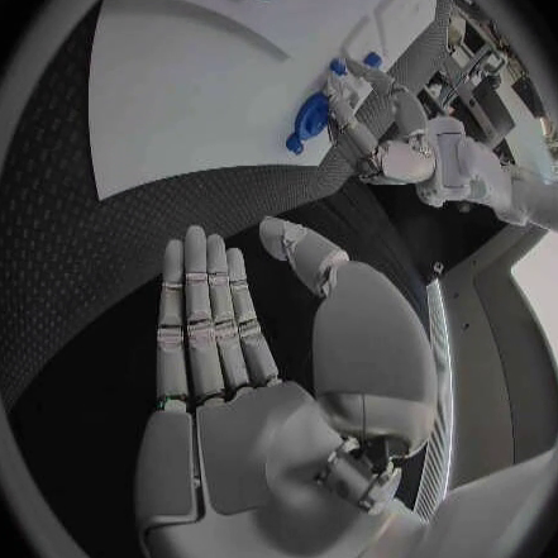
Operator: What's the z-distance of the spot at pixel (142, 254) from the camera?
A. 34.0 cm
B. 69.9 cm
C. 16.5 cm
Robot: C. 16.5 cm
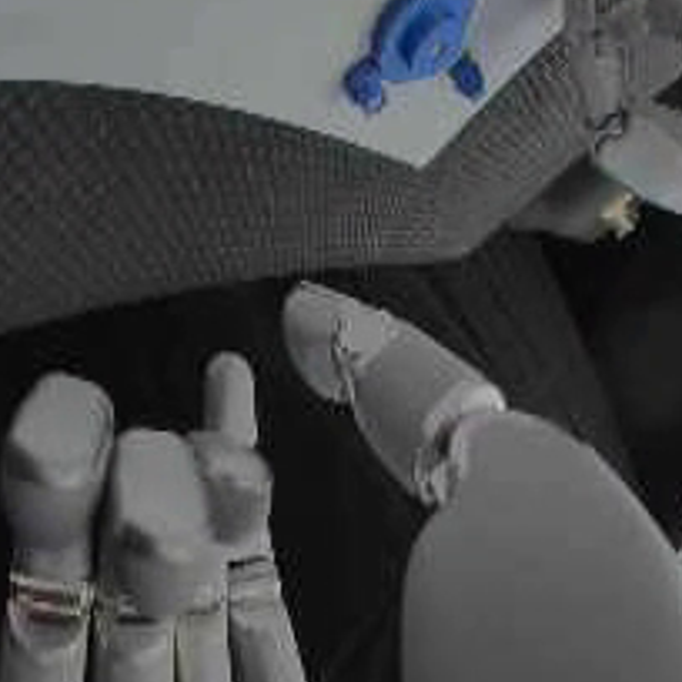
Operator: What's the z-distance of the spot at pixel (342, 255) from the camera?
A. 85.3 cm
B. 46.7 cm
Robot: B. 46.7 cm
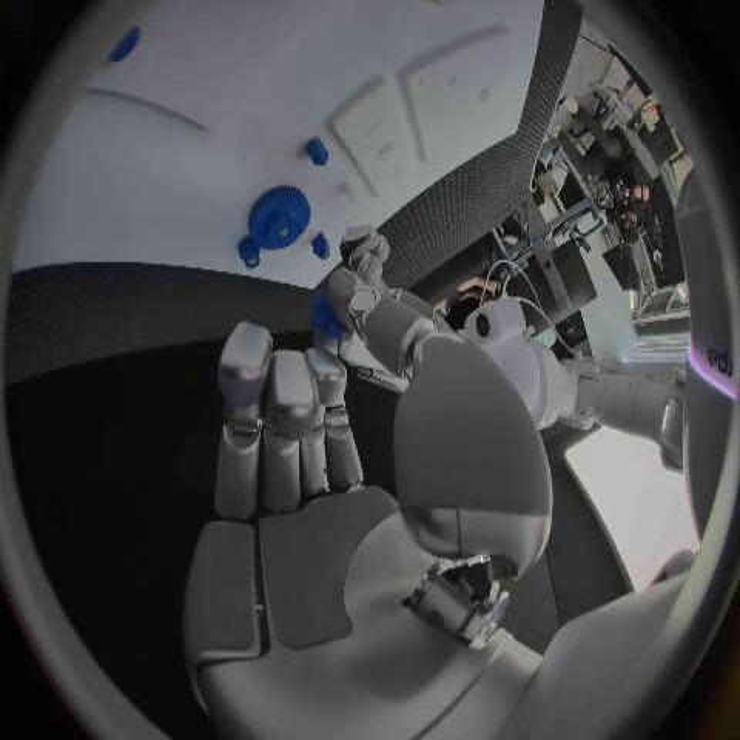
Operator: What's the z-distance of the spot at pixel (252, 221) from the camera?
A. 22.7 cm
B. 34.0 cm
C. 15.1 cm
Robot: C. 15.1 cm
